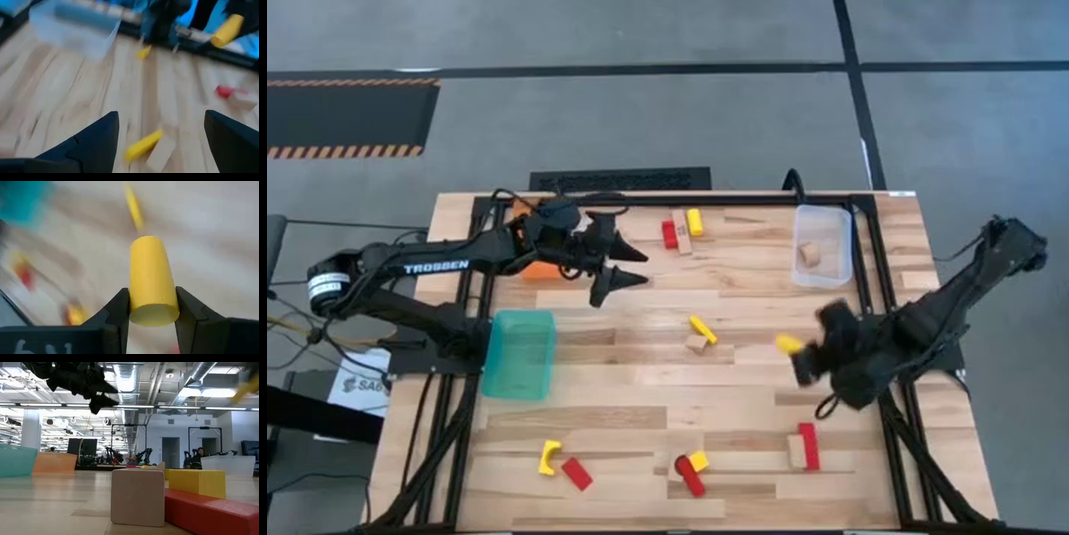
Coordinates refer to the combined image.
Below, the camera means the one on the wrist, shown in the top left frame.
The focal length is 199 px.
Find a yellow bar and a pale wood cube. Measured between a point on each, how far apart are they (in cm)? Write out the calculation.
Yellow bar: pixel (142, 145), depth ≈ 32.3 cm
Pale wood cube: pixel (160, 154), depth ≈ 33.0 cm
Difference across the image ≈ 3.5 cm
Depth difference = 33.0 − 32.3 = 0.7 cm
Total distance = √(difference across the image² + depth difference²) = √(3.5² + 0.7²) = 3.6 cm
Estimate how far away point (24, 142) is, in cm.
29.6
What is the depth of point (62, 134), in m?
0.322
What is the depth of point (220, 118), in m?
0.093
